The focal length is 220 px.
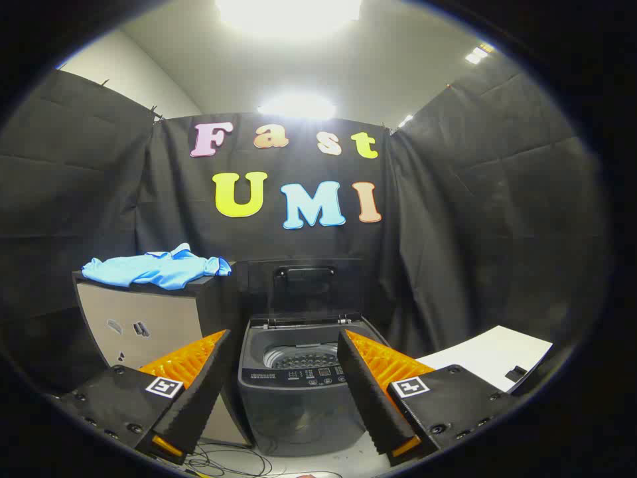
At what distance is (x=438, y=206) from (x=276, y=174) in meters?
0.963

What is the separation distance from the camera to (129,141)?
811mm

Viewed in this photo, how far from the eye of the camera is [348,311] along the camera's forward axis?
0.670 metres

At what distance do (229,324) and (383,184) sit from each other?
133.3 centimetres

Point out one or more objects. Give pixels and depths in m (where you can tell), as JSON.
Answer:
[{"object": "blue garment", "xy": [155, 269], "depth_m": 0.327}, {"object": "white board", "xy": [490, 362]}, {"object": "beige cabinet", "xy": [144, 325], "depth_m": 0.289}, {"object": "washing machine", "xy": [294, 392], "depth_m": 0.337}, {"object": "drum", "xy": [301, 358], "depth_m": 0.585}]

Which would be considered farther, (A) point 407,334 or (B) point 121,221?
(A) point 407,334

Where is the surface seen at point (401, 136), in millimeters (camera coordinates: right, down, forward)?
(616, -835, 1311)

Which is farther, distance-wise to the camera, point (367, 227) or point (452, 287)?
point (367, 227)

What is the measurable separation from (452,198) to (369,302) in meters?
0.855

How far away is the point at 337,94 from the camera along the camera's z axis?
2.526 m

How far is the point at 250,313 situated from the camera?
625mm

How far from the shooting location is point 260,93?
7.870 feet

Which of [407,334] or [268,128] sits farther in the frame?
[268,128]

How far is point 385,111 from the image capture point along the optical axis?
287.3cm

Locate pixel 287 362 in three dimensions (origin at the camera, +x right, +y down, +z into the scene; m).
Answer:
(-0.084, 0.436, 0.567)

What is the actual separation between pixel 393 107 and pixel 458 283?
10.868ft

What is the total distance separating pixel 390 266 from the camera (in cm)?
132.1

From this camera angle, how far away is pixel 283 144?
1315 mm
